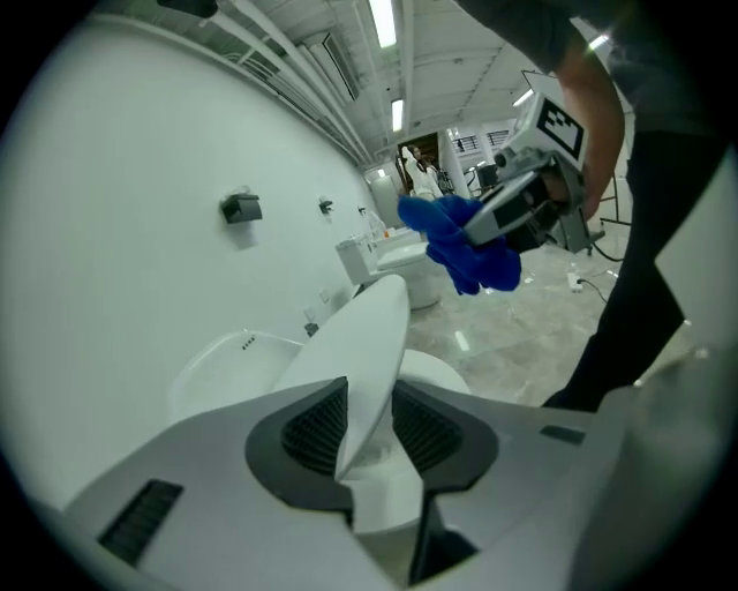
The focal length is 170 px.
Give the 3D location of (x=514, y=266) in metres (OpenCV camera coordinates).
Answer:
(0.146, -0.029, 0.143)

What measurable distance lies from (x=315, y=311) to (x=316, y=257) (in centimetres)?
44.4

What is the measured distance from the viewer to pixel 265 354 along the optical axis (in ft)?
1.375

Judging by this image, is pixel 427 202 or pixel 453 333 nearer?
pixel 427 202

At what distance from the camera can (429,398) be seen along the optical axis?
7.8cm

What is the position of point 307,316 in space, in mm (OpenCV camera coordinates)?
(-384, 138, 1051)

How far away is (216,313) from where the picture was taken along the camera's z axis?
0.537 meters

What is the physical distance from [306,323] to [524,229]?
1.067 metres

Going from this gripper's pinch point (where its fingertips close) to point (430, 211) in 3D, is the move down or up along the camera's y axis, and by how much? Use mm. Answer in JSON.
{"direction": "up", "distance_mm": 123}

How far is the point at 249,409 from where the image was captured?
61mm

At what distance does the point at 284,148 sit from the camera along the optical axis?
1178 millimetres

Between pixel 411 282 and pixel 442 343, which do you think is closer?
pixel 442 343

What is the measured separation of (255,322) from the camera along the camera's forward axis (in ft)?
2.287

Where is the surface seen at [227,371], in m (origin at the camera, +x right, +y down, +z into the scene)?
(-0.328, 0.178, 0.321)

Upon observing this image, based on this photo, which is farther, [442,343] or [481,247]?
[442,343]

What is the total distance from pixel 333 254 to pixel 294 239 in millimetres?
536

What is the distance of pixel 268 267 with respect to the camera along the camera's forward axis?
84.6 cm

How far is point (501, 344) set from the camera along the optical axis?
2.261 ft

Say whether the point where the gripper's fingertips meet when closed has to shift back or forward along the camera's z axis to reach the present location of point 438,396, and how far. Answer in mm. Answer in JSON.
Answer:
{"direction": "back", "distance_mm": 31}

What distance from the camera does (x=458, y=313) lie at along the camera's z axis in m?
1.040

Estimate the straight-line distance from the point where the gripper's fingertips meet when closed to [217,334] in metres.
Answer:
0.709

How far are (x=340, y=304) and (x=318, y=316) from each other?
13.96 inches

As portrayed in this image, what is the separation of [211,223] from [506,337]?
1.446 meters

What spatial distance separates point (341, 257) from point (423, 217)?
111.7 centimetres

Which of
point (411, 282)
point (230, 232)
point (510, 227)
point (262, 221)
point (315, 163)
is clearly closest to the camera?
point (510, 227)

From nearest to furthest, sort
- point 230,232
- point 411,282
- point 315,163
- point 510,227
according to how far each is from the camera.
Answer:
1. point 510,227
2. point 230,232
3. point 411,282
4. point 315,163

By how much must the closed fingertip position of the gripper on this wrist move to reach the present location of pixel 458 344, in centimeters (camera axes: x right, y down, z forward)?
(45.2, 20.2, 70.9)
